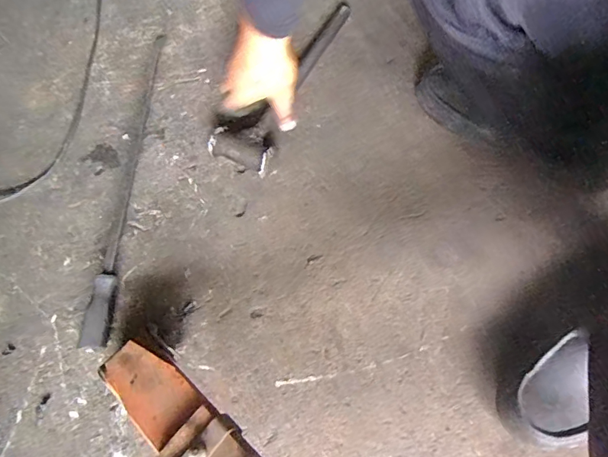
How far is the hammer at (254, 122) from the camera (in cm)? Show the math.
Edges: (340, 2), (247, 169)
Real size across the view ≈ 30.8 cm
Apparent size = √((340 − 247)² + (169 − 2)²) = 191 px
Focal length ≈ 440 px
Depth = focal length × real size / apparent size = 440 × 30.8 / 191 = 71.0 cm
